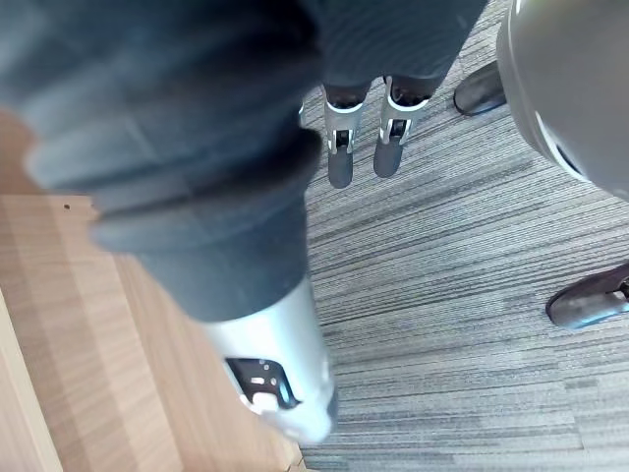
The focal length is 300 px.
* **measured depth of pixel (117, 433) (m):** 0.709
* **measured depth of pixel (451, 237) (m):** 0.557
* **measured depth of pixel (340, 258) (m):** 0.653
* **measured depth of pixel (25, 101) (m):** 0.037
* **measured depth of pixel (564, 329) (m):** 0.502
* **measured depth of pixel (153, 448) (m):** 0.772
